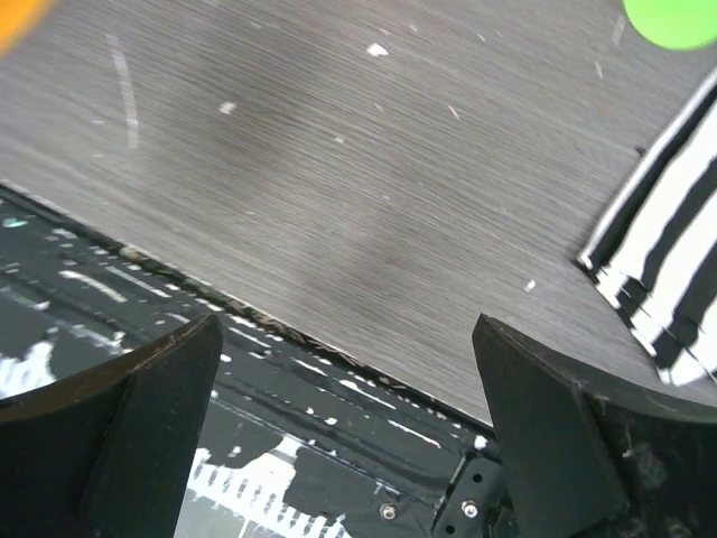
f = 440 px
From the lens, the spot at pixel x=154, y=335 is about 0.307 m away.
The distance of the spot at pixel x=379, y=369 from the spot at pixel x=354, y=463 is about 0.068 m.
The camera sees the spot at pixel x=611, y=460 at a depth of 0.071 m.
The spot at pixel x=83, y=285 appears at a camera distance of 0.309 m.
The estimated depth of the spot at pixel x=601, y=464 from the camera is 0.074 m.
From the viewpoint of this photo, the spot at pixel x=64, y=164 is 0.307 m away.
